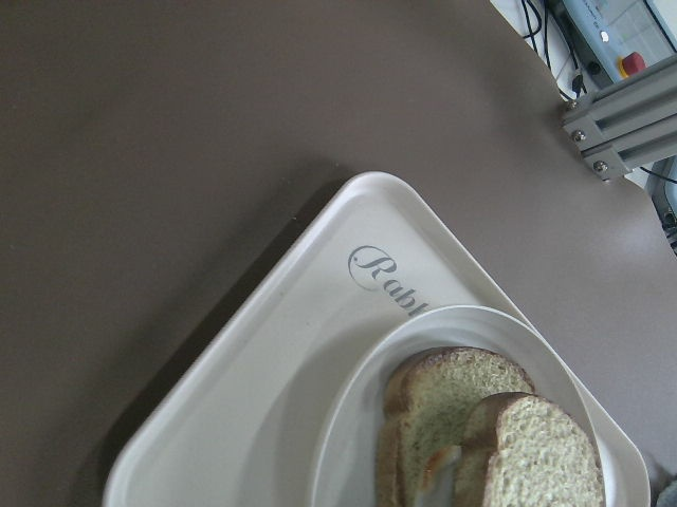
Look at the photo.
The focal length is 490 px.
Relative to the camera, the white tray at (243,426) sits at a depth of 23.6 centimeters.
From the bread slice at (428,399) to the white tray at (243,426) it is 9.2 centimeters.
